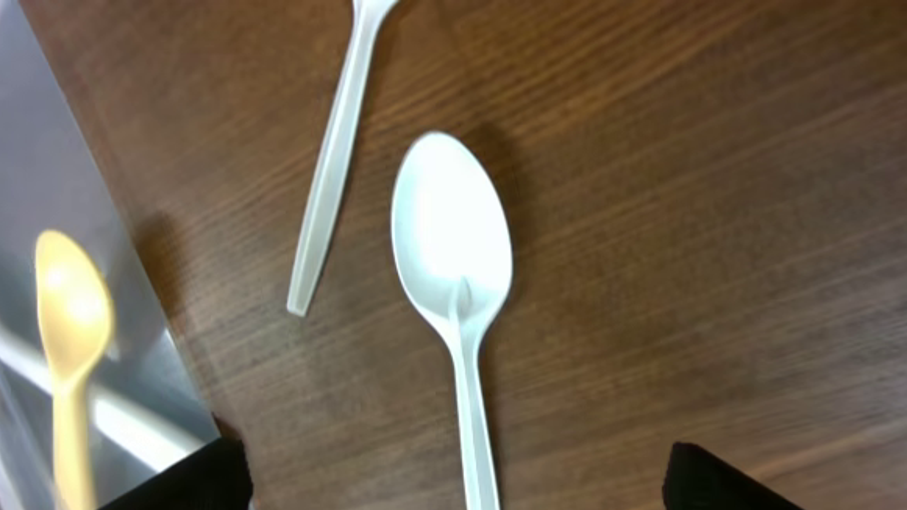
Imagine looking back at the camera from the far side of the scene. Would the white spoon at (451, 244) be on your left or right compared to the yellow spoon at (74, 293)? left
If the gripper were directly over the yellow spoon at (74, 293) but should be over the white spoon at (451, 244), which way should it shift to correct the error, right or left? right
